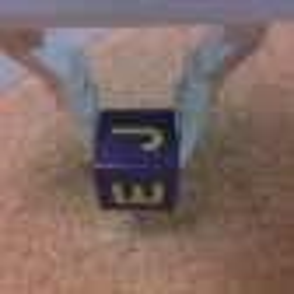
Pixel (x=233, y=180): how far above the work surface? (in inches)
Relative to the work surface, the height of pixel (x=233, y=180) is 0.0 in.
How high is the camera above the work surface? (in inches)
The lens's height over the work surface is 7.7 in.
